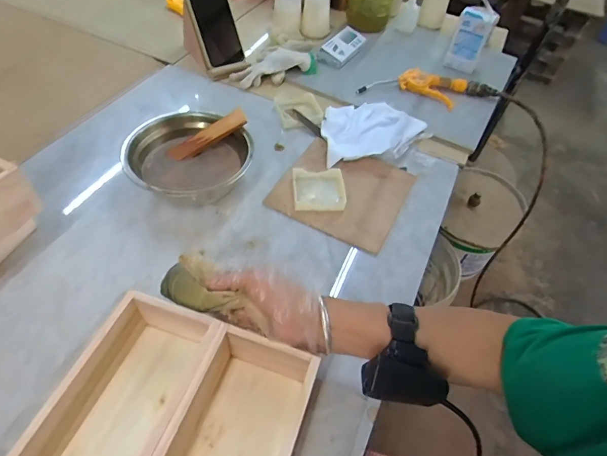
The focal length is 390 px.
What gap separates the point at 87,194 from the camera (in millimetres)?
565

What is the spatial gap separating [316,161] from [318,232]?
0.155m

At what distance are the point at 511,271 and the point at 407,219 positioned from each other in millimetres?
1134

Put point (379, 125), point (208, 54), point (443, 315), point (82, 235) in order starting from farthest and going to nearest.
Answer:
point (208, 54) > point (379, 125) > point (82, 235) > point (443, 315)

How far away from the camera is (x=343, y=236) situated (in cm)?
54.3

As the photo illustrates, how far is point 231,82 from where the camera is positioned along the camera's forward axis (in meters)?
0.771

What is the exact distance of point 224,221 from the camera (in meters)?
0.560

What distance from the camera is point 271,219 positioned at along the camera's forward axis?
556 mm

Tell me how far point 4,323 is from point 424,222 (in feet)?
1.784

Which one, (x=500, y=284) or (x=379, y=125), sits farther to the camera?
(x=500, y=284)

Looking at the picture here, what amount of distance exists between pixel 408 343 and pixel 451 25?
96.5cm

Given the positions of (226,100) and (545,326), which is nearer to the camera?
(545,326)

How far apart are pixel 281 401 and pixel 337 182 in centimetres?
32.6

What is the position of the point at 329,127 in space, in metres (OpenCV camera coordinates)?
(0.045, -0.171, 0.665)

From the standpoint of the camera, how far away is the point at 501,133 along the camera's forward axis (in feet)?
7.138

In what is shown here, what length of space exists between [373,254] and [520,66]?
1327 millimetres

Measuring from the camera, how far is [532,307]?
4.555 feet

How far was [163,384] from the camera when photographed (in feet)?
1.282

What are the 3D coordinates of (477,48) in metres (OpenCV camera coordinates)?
(0.377, -0.387, 0.840)

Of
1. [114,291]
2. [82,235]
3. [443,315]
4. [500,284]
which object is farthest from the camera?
[500,284]

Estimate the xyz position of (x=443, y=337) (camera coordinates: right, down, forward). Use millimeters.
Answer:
(127, 99, 352)

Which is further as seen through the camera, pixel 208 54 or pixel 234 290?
pixel 208 54

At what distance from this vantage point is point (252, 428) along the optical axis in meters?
0.371
